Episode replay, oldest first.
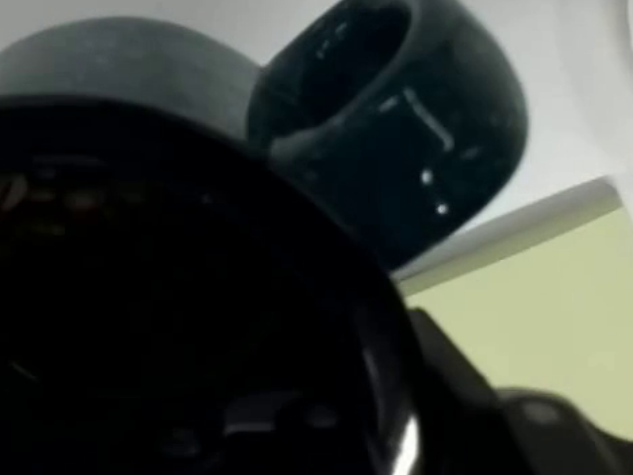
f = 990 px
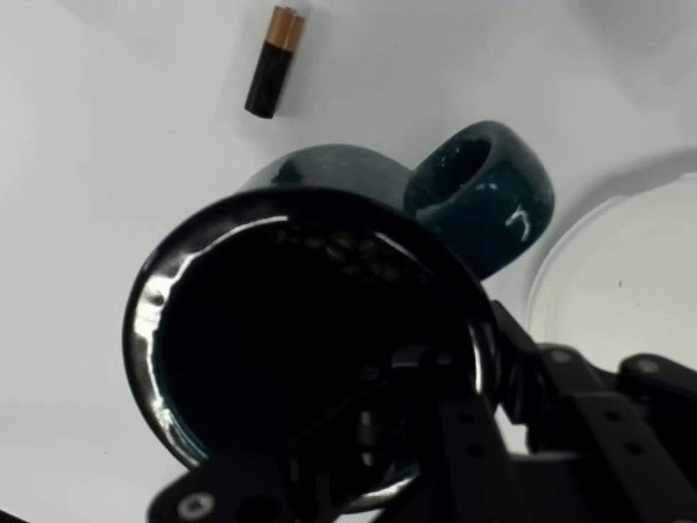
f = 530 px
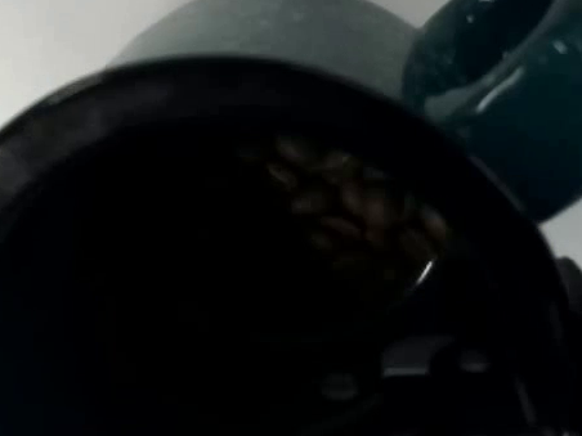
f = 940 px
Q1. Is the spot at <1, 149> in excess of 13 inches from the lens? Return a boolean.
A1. False

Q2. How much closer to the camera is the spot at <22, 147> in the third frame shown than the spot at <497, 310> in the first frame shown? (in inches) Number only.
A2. 6.4

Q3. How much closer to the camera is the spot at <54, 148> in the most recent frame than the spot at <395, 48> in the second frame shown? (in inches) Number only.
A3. 4.3

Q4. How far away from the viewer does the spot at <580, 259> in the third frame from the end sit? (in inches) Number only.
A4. 11.3

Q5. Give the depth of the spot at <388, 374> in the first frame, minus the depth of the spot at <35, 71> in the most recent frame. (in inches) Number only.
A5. -4.0

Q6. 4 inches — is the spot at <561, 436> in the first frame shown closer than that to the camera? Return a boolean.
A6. False

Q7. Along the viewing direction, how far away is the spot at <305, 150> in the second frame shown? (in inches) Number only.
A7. 9.3

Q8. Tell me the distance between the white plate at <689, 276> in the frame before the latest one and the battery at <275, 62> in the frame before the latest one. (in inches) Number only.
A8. 9.1

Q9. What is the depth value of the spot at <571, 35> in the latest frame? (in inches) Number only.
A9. 5.9

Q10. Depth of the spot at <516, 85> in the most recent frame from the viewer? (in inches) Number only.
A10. 5.9

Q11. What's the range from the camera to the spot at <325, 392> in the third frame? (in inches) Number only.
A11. 4.7

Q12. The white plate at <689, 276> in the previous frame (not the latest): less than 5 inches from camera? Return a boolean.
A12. False

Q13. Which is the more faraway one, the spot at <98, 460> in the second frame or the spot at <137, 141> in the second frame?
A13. spot at <98, 460> in the second frame

